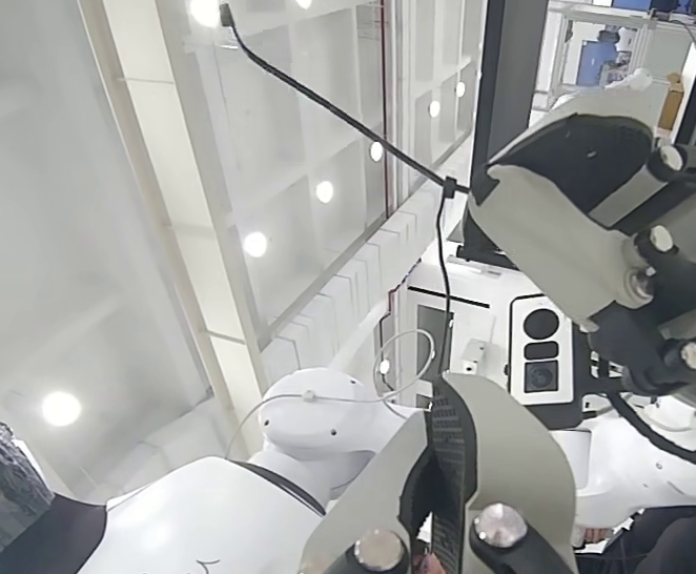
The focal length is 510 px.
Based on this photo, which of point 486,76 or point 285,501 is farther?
point 486,76

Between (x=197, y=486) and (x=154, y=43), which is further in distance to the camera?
(x=154, y=43)

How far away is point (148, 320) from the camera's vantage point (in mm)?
4236

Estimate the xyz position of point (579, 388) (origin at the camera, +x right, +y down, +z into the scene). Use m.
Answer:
(0.105, 0.047, 0.217)

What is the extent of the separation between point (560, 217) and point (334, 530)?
9.6cm

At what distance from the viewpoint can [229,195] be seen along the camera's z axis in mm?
4278

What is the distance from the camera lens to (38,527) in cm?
41.9

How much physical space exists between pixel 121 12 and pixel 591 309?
4.092 m

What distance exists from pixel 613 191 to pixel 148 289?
4355mm

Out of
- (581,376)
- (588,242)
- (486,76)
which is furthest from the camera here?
(486,76)

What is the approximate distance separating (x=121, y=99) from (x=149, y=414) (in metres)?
2.323

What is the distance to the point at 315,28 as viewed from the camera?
485.7cm

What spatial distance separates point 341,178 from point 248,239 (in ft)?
4.387

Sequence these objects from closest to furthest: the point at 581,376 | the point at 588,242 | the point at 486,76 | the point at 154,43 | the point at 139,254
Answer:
the point at 588,242 < the point at 581,376 < the point at 486,76 < the point at 154,43 < the point at 139,254

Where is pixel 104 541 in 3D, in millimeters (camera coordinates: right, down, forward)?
(-185, 192, 389)

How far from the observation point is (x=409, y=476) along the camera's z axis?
9.9cm

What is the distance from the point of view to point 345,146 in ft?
17.539

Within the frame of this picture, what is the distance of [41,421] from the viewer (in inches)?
142.17

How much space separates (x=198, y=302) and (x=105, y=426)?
113.0 centimetres

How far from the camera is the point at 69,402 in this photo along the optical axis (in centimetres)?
376.8

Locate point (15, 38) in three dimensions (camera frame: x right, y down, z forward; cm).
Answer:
(-187.1, -138.7, 336.1)

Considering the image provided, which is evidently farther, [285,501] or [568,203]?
[285,501]

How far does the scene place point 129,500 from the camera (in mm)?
439
